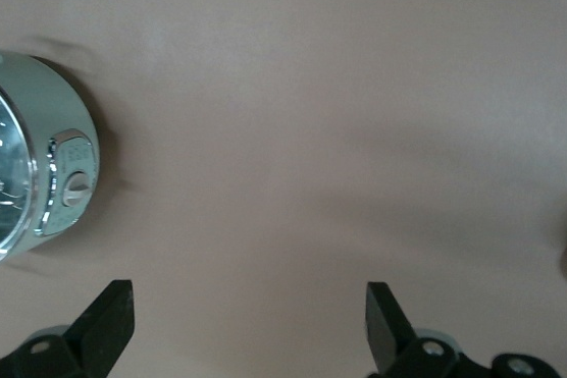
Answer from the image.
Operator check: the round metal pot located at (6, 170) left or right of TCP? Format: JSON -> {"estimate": "left"}
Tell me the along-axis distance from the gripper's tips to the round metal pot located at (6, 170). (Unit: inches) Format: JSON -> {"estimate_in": 12.0}
